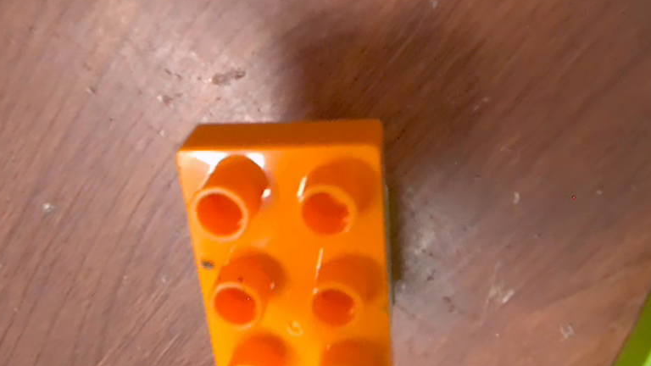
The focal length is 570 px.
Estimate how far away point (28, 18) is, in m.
0.118
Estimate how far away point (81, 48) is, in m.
0.119
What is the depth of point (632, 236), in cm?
11.8
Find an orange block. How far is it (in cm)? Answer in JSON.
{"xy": [281, 185], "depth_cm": 9.1}
